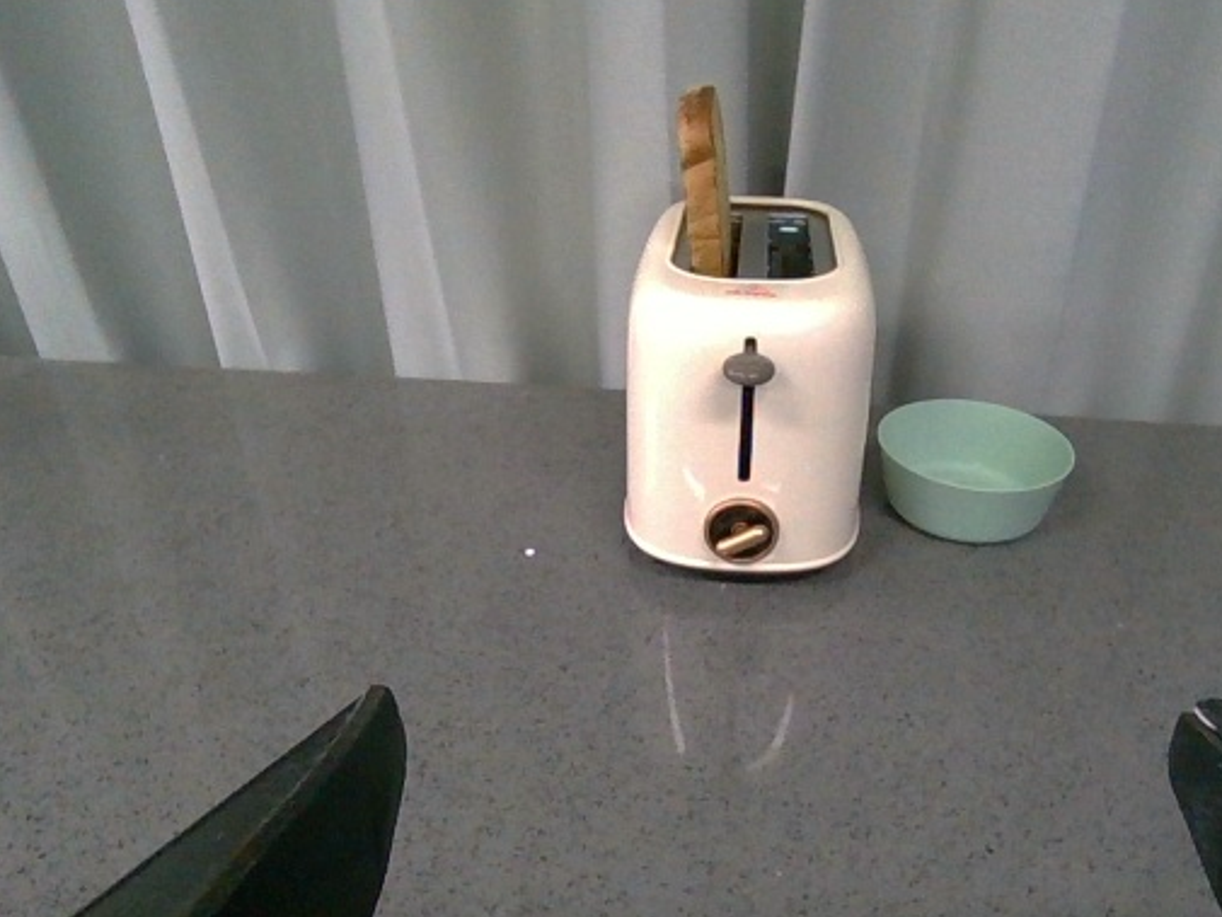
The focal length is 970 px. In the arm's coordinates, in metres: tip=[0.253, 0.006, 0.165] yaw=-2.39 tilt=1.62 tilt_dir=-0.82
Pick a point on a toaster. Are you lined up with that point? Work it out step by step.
Toaster: at (751, 388)
Spot straight below the gripper: below the image
Gap right in the image ≈ 0.024 m
Gap up in the image ≈ 0.364 m
Image right, in the arm's axes = (cos(yaw), sin(yaw)) = (cos(-2.39), sin(-2.39)) = (-0.731, -0.683)
Image up, in the arm's axes = (-sin(yaw), cos(yaw)) = (0.683, -0.731)
Move = gap right × image right + gap up × image up = 0.024 × (-0.731, -0.683) + 0.364 × (0.683, -0.731) = (0.231, -0.282) m
Goal = tip + move = (0.253, 0.006) + (0.231, -0.282) = (0.484, -0.276) m
Distance to move = √(0.231² + (-0.282)²) = 0.365 m
Lined up (within 0.02 m)? 0.365 ≥ 0.02, so no
